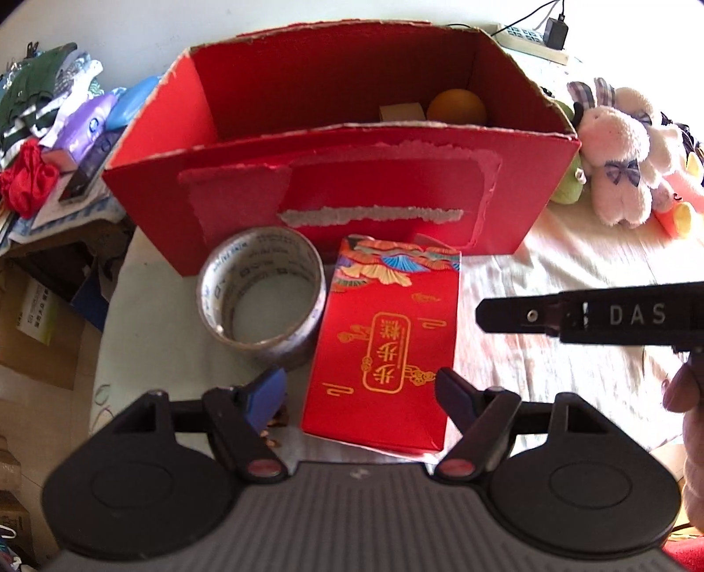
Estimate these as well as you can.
distance camera the torn red box near (339,194)
(Unit: cm)
If something is missing from the image, reply "absent".
Answer:
18.2
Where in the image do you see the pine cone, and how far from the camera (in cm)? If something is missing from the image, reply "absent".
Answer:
absent
